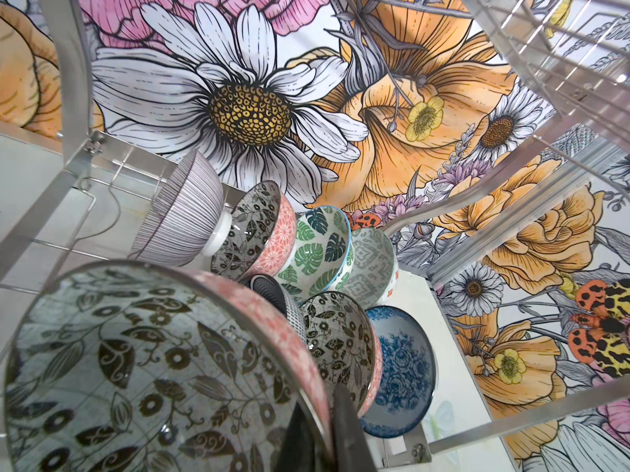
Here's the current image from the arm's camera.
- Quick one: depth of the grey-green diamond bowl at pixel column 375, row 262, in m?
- Depth: 0.339 meters.
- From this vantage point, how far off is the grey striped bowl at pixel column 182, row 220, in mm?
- Roughly 213 millimeters from the viewpoint.
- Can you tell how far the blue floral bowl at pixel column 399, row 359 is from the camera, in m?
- 0.297 meters from the camera.
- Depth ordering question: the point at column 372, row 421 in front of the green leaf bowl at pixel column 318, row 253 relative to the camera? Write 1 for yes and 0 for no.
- 1
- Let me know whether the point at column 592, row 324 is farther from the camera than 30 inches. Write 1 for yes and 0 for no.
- 0
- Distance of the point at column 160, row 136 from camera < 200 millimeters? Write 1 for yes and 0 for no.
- 0
